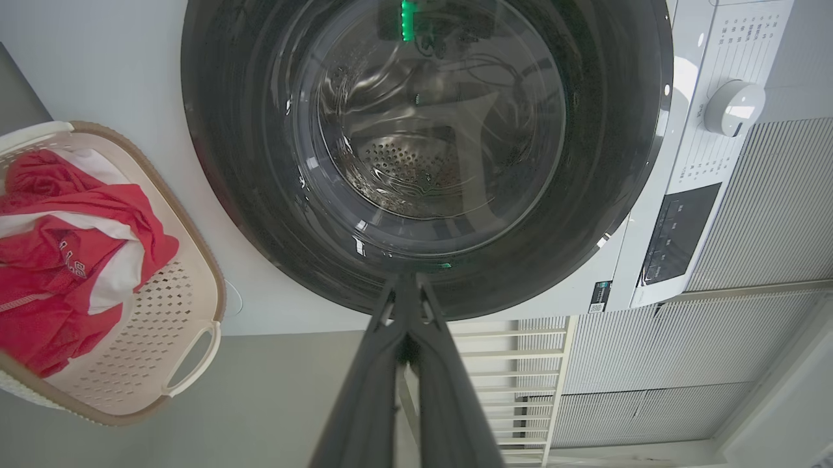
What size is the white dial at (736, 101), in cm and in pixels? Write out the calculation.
Actual size ~ 5.5 cm
Endpoints: (728, 136), (741, 81)
Apparent size = sqrt((741 - 728)**2 + (136 - 81)**2) = 57 px
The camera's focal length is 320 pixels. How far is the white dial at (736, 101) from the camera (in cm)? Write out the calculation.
Depth = focal length * actual size / apparent size = 320 * 5.5 / 57 = 30.9 cm
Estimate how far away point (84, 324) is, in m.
0.335
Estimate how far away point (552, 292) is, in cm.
45.7
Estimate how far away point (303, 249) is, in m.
0.411
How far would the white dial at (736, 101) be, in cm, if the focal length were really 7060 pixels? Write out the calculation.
Depth = focal length * actual size / apparent size = 7060 * 5.5 / 57 = 681.2 cm
